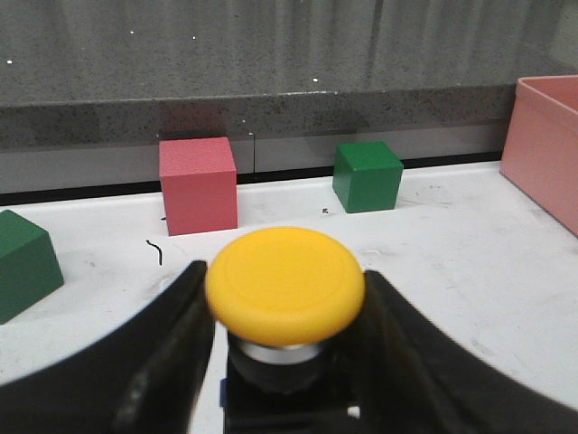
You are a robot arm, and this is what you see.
How far should the jaws open to grab the green cube at column 368, row 171 (inches)? Just the number.
=> 3
What depth would a depth sensor at the camera report for the pink rectangular plastic tray (inches)? Just the number.
=> 17
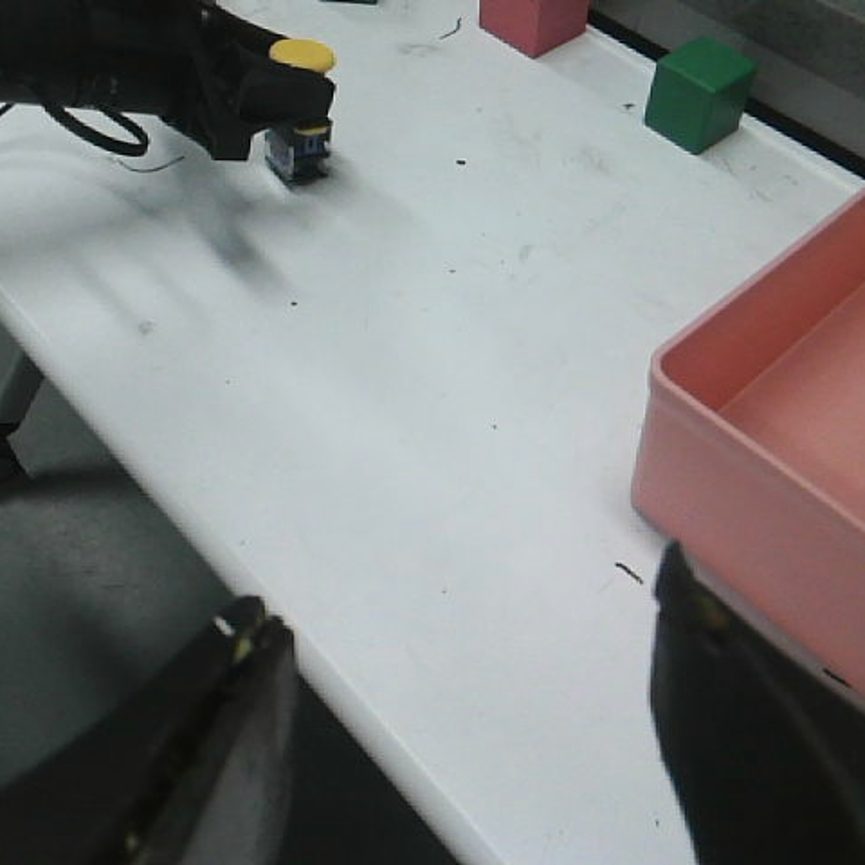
What depth would a depth sensor at the camera report for the pink rectangular plastic tray (inches)? Just the number.
=> 18
